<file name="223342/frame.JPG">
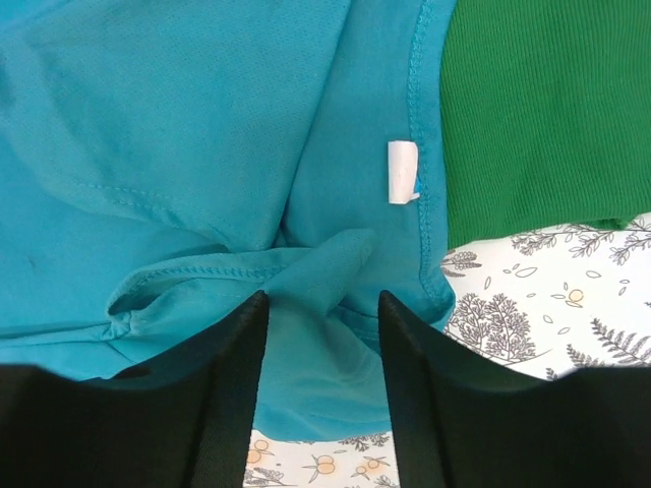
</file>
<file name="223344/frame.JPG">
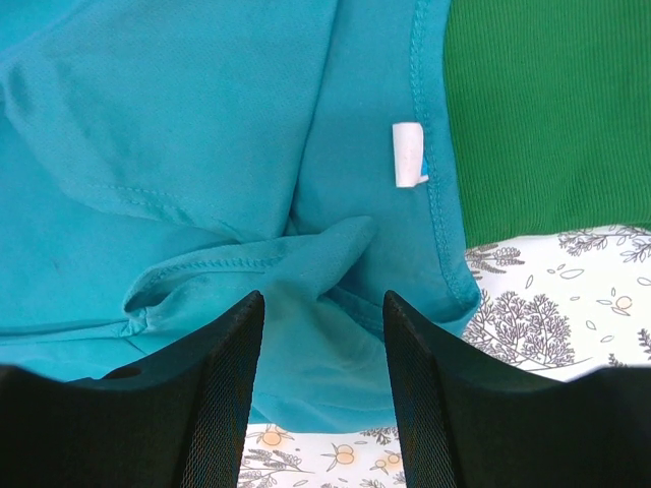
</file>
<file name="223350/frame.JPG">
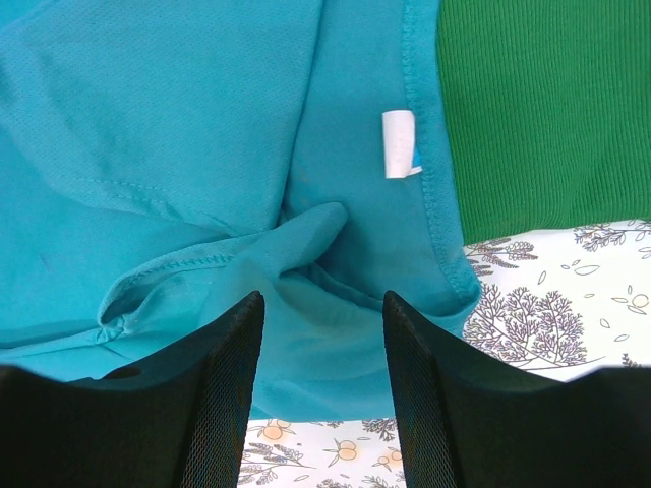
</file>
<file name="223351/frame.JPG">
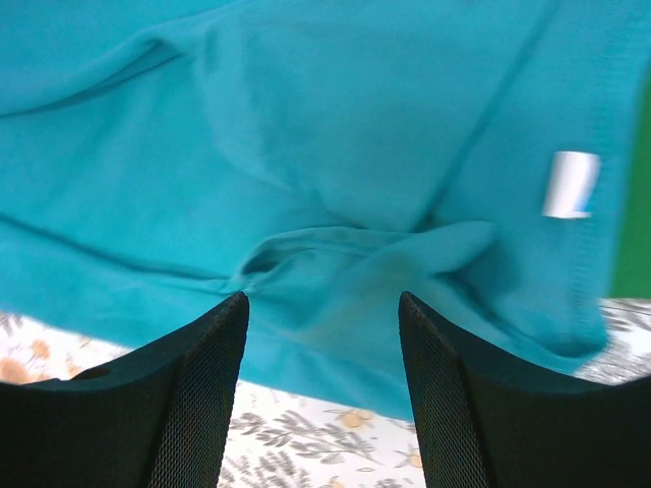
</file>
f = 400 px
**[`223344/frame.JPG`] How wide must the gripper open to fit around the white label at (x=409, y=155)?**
1.2 centimetres

